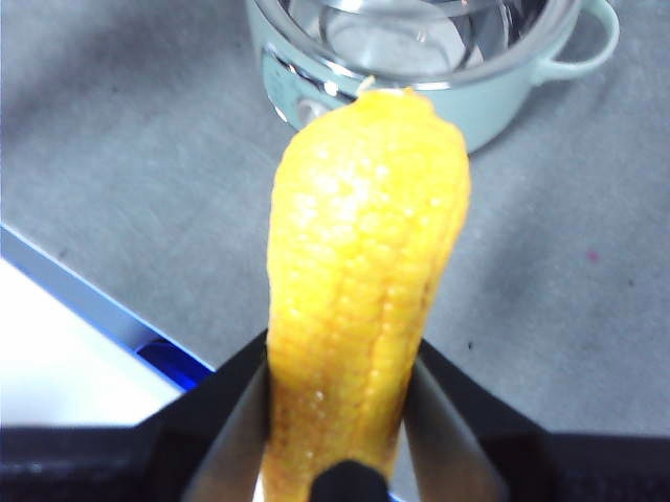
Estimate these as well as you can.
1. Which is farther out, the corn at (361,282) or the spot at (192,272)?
I'd go with the spot at (192,272).
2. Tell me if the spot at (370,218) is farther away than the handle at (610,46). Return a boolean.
false
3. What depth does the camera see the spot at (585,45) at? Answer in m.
Estimated at 0.466 metres.
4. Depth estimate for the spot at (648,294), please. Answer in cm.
Roughly 40.2 centimetres from the viewpoint.
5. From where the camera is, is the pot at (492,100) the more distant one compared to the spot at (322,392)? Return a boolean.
true
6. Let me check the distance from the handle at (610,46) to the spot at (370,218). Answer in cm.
32.1 centimetres
